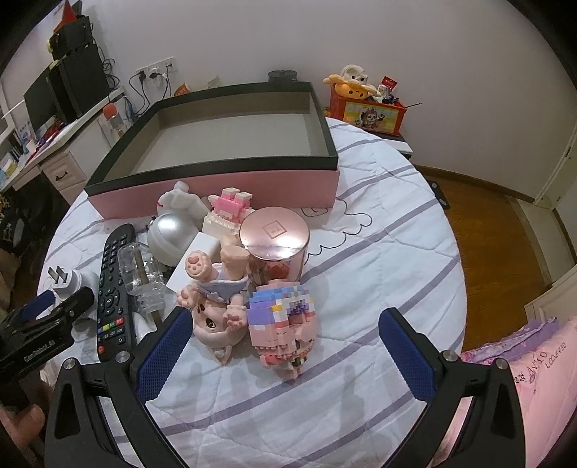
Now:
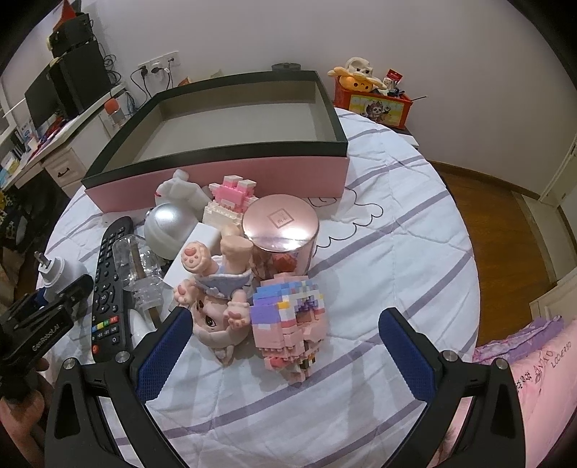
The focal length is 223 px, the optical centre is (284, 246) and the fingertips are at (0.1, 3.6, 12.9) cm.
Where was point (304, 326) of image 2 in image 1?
[295, 327]
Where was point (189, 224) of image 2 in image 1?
[190, 233]
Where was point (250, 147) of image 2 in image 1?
[247, 161]
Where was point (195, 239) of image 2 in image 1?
[197, 248]
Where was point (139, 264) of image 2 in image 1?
[142, 270]
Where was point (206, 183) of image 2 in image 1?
[205, 194]
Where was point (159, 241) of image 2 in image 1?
[162, 249]
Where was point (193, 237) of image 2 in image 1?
[195, 246]
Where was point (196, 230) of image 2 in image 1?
[197, 239]
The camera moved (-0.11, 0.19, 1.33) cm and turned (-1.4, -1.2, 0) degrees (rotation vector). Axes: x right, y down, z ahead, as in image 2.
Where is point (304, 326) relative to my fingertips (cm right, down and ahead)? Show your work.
In image 1: (295, 327)
Lens distortion: small
Without the rotation = (295, 327) rotated by (1.4, 1.2, 0) degrees = (300, 321)
Disparity in y = 321 - 326 = -5 px, too small to triangulate
Depth by eye ≈ 11.5 cm
Right of the camera ≈ 1.1 cm
Down from the camera ≈ 4.3 cm
From the fingertips = (right, down, depth) - fingertips = (1.1, 4.3, 11.5) - (0.1, 3.6, 12.9) = (1.0, 0.7, -1.4) cm
Would the fingertips close on that exact spot? yes
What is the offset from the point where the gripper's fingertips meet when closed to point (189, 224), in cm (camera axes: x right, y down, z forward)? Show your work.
In image 1: (190, 233)
Lens distortion: small
Without the rotation = (190, 233) rotated by (1.4, 1.2, 0) degrees = (195, 228)
Disparity in x = 195 - 189 = 6 px, too small to triangulate
Depth by eye ≈ 14.9 cm
Right of the camera ≈ -6.8 cm
Down from the camera ≈ -1.6 cm
From the fingertips = (right, down, depth) - fingertips = (-6.8, -1.6, 14.9) - (0.1, 3.6, 12.9) = (-6.9, -5.2, 2.0) cm
Would the fingertips close on that exact spot? no
